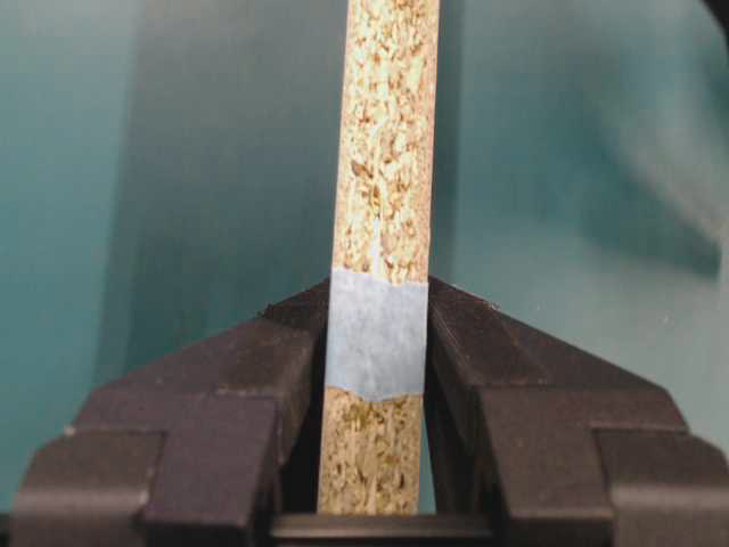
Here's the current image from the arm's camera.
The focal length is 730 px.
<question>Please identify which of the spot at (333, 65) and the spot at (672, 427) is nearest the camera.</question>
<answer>the spot at (672, 427)</answer>
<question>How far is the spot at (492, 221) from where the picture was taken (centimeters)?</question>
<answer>14.8 cm</answer>
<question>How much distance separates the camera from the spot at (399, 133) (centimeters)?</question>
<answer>11.4 cm</answer>
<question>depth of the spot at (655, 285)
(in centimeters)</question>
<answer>15.1 cm</answer>
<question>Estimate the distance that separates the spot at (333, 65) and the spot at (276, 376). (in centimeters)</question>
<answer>8.2 cm</answer>
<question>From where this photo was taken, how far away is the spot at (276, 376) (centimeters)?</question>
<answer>8.5 cm</answer>
